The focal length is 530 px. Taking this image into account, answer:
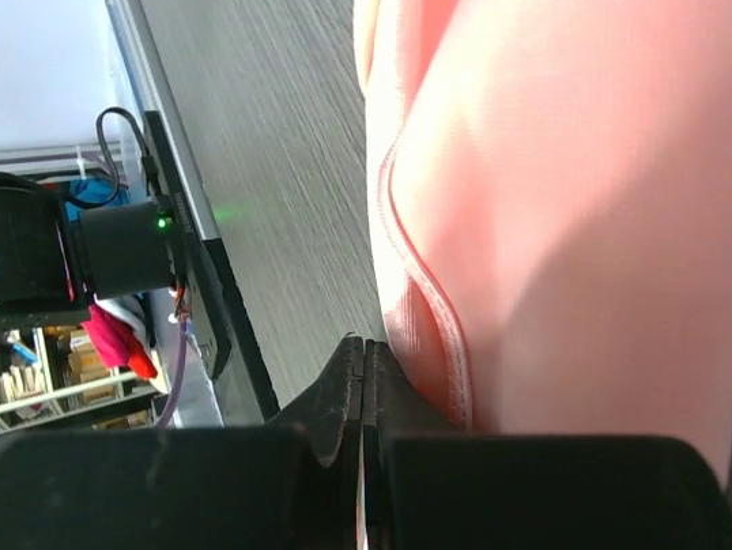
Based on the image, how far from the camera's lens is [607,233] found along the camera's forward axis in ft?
0.26

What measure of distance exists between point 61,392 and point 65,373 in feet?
0.57

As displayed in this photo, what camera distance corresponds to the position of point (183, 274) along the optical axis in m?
0.37

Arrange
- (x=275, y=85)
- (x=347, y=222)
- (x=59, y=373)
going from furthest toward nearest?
(x=59, y=373) > (x=275, y=85) > (x=347, y=222)

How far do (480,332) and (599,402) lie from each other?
0.090 feet

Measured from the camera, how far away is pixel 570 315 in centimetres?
8.6

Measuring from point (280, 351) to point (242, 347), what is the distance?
73 millimetres

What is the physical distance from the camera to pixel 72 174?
0.66 meters

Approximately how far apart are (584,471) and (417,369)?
8.8 centimetres

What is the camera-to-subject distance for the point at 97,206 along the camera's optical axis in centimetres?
65.6

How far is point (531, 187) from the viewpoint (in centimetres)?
8.8

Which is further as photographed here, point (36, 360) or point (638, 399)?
point (36, 360)

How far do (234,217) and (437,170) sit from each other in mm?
186

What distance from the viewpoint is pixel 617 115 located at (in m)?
0.07

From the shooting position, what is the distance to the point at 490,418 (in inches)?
4.29

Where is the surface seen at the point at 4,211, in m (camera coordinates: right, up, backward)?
(-0.208, 0.036, -0.309)

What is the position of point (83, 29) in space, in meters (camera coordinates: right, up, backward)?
(-0.291, 0.253, -0.556)

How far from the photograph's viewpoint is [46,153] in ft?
2.13

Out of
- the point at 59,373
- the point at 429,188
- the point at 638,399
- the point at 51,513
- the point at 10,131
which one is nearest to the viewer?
the point at 51,513

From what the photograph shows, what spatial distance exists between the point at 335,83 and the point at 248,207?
0.369 feet

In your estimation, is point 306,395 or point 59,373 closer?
point 306,395

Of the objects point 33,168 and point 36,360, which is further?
point 36,360

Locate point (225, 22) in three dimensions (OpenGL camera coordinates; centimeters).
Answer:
(-5.9, 10.6, -22.6)
